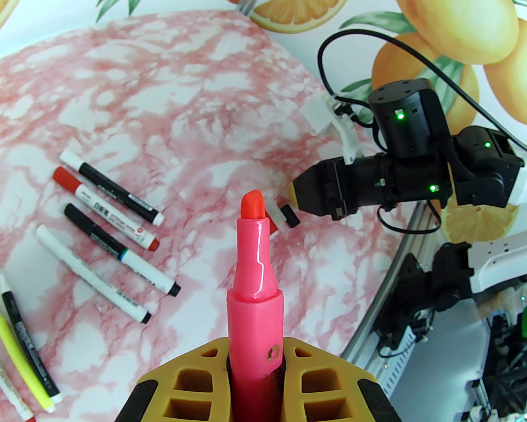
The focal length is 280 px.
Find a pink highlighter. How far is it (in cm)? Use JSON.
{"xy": [255, 299], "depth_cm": 6.8}
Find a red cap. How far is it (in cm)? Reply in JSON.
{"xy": [63, 178], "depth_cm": 23.9}
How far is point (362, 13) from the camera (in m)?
0.479
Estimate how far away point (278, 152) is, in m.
0.421
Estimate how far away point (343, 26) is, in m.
0.527
